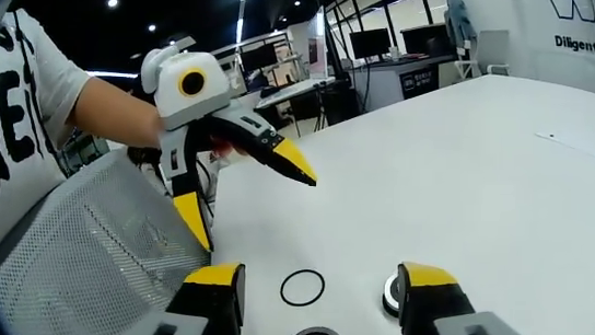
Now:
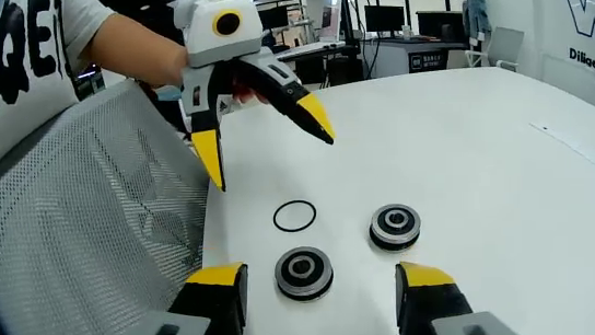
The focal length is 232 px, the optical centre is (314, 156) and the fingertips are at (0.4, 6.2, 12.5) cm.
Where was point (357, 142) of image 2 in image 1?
[354, 186]
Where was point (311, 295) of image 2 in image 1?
out of view
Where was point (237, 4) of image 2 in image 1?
[200, 62]
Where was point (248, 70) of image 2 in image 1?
[222, 125]
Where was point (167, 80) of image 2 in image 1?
[149, 144]
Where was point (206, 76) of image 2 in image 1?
[181, 137]
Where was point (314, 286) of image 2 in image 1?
out of view
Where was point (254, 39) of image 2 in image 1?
[222, 94]
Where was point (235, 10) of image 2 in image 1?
[198, 68]
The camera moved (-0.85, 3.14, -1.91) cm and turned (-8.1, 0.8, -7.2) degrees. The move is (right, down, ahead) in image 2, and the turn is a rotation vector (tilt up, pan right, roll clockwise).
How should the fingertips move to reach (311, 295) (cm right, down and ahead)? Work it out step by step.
Same point in image 1: out of view, so can't triangulate
Depth by eye ≈ 13.8 cm
Right of the camera ≈ -0.2 cm
Down from the camera ≈ 9.4 cm
Offset = (right, down, depth) − fingertips = (-0.2, 9.4, 13.8) − (0.4, 6.2, 12.5) = (-0.6, 3.2, 1.3) cm
Is that point where the fingertips would close? no
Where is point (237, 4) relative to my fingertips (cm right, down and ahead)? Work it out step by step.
Same point in image 1: (200, 62)
Lens distortion: too large to triangulate
Depth by eye ≈ 16.6 cm
Right of the camera ≈ -6.9 cm
Down from the camera ≈ -13.6 cm
Offset = (right, down, depth) − fingertips = (-6.9, -13.6, 16.6) − (0.4, 6.2, 12.5) = (-7.3, -19.8, 4.1) cm
Is that point where the fingertips would close? no
